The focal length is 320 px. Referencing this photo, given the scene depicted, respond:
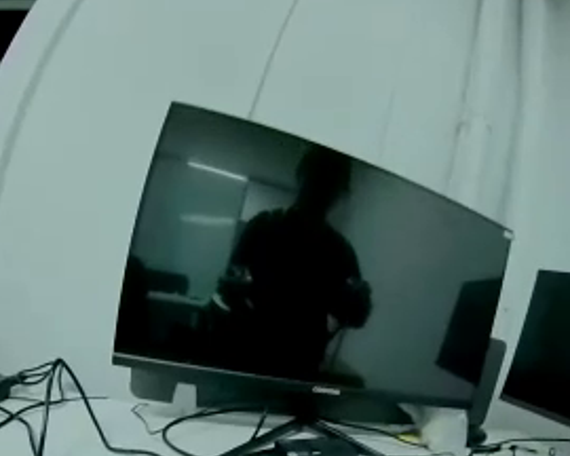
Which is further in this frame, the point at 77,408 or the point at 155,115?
the point at 155,115

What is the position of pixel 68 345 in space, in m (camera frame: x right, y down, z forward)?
(-0.427, 0.192, 0.545)

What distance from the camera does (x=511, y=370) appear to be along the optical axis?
1.748 feet

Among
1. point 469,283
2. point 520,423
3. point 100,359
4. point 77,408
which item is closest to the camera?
point 77,408

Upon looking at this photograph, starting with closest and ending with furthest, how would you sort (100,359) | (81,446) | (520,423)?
(81,446) → (100,359) → (520,423)

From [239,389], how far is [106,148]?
0.53 meters

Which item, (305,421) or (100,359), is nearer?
(305,421)

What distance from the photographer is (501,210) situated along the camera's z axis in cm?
82.9

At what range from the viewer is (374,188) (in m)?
0.49

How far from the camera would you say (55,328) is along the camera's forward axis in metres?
0.55

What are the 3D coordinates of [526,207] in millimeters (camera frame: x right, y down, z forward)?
(666, -103, 777)

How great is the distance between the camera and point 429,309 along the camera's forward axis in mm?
475

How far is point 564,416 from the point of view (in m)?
0.39

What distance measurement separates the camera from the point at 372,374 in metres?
0.44

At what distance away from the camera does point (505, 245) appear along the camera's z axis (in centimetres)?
52.6

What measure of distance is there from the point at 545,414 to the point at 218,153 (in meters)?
0.75

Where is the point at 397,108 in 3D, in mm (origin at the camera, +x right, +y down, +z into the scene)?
(274, -317, 814)

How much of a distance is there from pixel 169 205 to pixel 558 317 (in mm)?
743

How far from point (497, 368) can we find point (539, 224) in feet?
1.88

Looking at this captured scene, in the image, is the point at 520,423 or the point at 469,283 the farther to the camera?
the point at 520,423

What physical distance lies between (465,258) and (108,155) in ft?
2.28

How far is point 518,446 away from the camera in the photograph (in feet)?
1.63

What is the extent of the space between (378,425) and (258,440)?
29.1 centimetres
